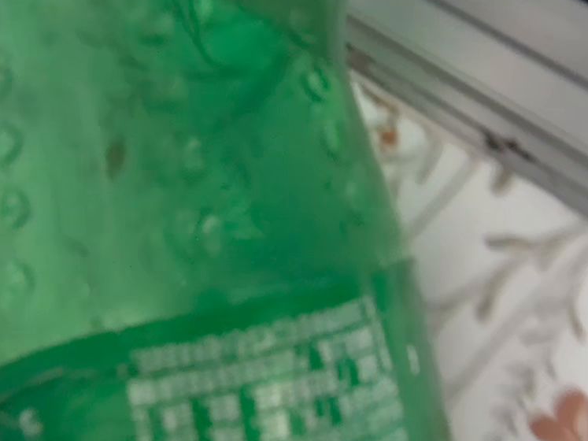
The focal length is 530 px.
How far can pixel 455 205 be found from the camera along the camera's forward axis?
0.324 ft

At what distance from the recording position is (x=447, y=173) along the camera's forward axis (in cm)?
9.9

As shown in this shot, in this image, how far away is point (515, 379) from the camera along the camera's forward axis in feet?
0.309

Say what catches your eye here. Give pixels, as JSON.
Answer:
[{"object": "green plastic bottle", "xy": [162, 197]}]

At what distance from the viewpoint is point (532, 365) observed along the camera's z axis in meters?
0.094

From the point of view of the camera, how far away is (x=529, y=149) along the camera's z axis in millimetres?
96

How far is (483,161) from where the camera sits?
98 millimetres

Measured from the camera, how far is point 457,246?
0.098 meters

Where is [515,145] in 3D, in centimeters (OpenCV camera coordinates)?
(3.7, -1.2, 9.7)

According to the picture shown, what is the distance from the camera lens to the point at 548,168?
9.5 cm

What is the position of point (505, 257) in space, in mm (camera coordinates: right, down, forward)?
(36, 6, 96)
